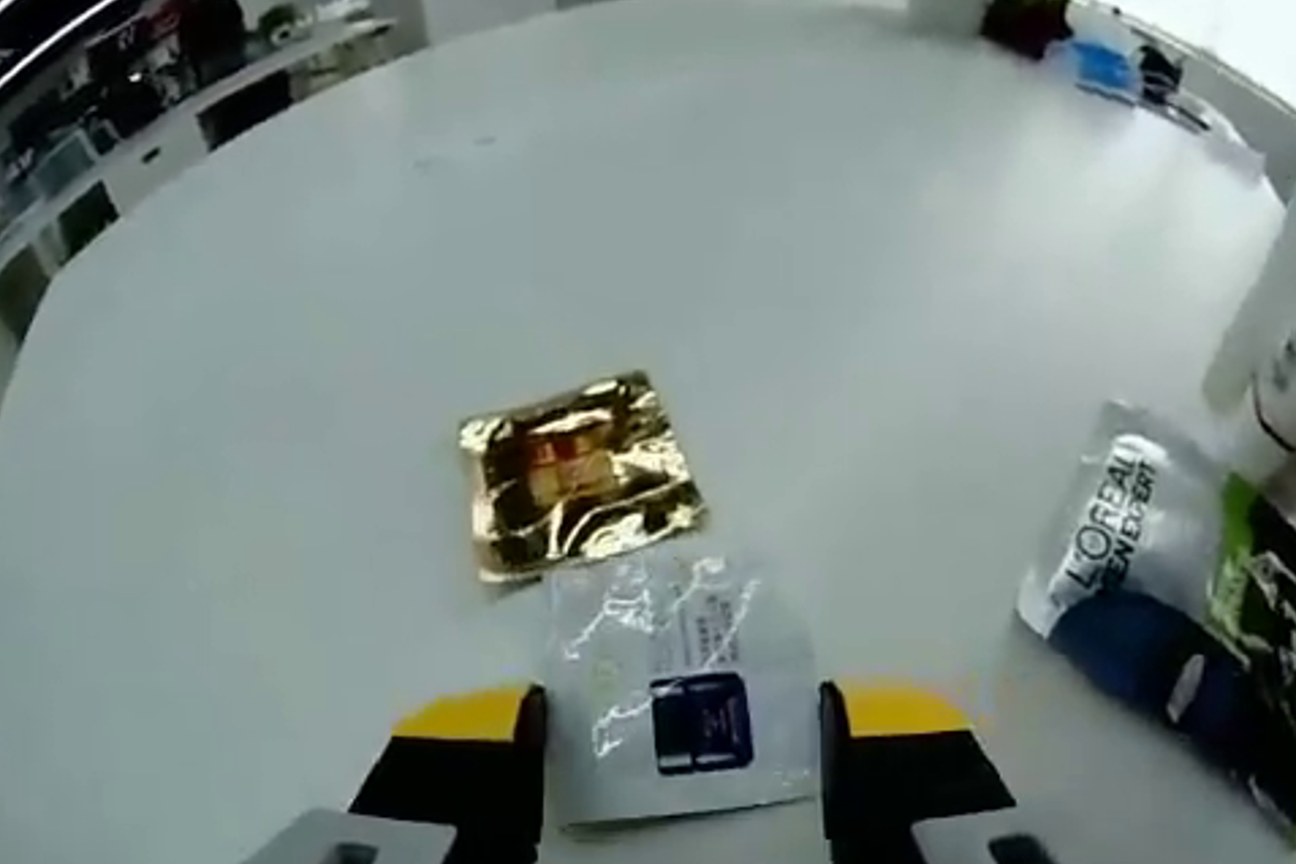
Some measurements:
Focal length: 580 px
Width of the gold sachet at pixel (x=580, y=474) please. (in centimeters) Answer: Around 6.3 cm.
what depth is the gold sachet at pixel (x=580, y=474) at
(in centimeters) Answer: Around 16.6 cm.
